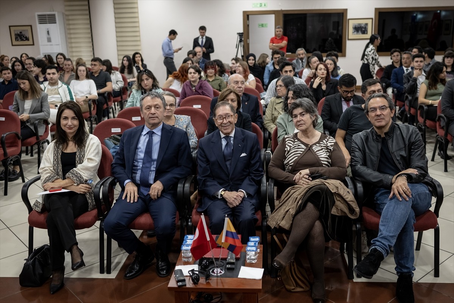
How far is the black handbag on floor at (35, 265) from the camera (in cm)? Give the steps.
Opposite edges: (38, 247), (38, 287)
True span ≈ 29.1 cm
Apparent span = 287 − 247 = 40 px
Focal length ≈ 400 px
Depth = focal length × true span ÷ apparent span = 400 × 29.1 ÷ 40 = 291.0 cm
